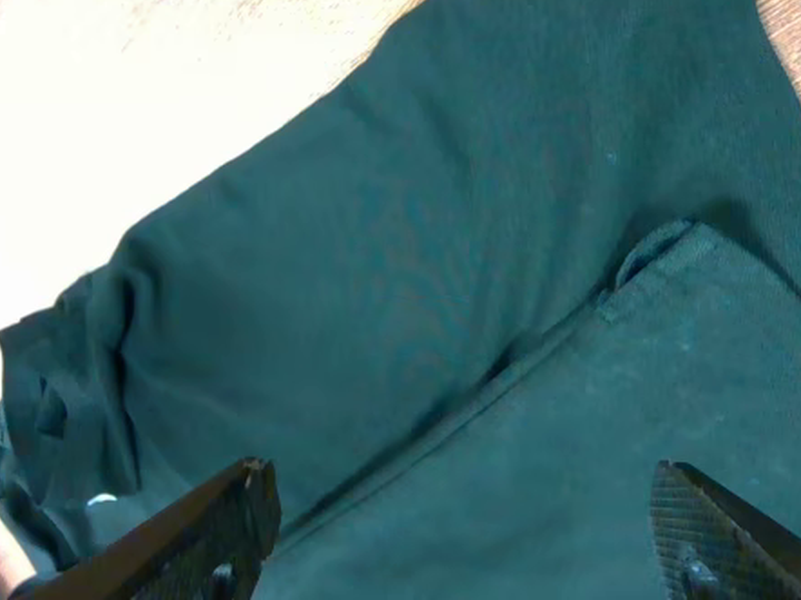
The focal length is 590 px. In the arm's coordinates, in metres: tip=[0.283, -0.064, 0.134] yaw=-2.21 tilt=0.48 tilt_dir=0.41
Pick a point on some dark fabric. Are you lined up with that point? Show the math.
Dark fabric: pixel (390, 318)
Spot straight below the gripper: (615, 305)
Offset right in the picture ≈ -0.105 m
Offset up in the picture ≈ -0.022 m
Picture right, in the arm's axes = (cos(yaw), sin(yaw)) = (cos(-2.21), sin(-2.21)) = (-0.597, -0.803)
Picture up, in the arm's axes = (-sin(yaw), cos(yaw)) = (0.803, -0.597)
Move = offset right · picture right + offset up · picture up = -0.105 · (-0.597, -0.803) + (-0.022) · (0.803, -0.597) = (0.045, 0.097) m
New position = tip + move = (0.283, -0.064) + (0.045, 0.097) = (0.328, 0.033) m
Distance to move = √(0.045² + 0.097²) = 0.107 m
Lined up (within 0.02 m)? 0.107 ≥ 0.02, so no
